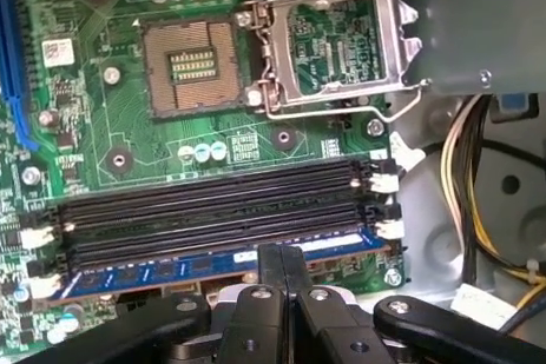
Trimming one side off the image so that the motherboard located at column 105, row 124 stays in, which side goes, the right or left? right
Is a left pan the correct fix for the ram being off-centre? yes
